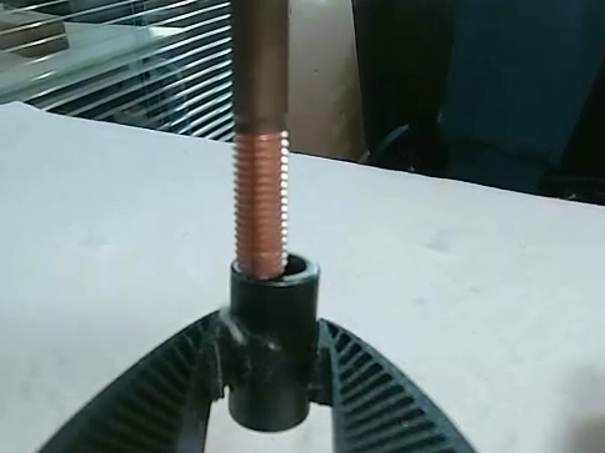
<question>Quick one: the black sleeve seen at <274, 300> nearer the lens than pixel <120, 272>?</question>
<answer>Yes</answer>
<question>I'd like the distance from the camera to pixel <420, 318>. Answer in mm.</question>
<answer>310mm</answer>
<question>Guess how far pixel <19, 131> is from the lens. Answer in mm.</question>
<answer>603mm</answer>
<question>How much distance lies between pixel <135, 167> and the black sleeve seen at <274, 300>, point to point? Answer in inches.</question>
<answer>16.7in</answer>
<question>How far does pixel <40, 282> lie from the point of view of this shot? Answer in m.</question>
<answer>0.362m</answer>
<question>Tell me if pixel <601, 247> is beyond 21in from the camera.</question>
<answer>No</answer>
